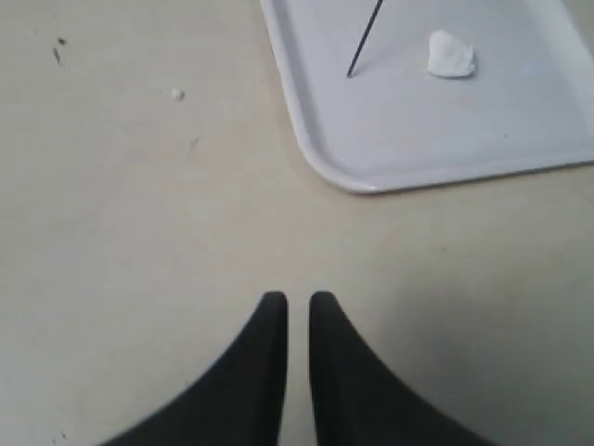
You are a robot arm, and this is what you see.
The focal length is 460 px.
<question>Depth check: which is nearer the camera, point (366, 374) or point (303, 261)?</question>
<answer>point (366, 374)</answer>
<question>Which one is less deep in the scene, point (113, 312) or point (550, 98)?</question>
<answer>point (113, 312)</answer>
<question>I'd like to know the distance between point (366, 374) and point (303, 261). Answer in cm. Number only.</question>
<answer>11.9</answer>
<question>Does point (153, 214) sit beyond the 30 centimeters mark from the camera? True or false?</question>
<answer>False</answer>
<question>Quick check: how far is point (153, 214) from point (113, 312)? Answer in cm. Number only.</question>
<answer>4.3</answer>
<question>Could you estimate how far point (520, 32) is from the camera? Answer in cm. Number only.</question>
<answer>28.2</answer>
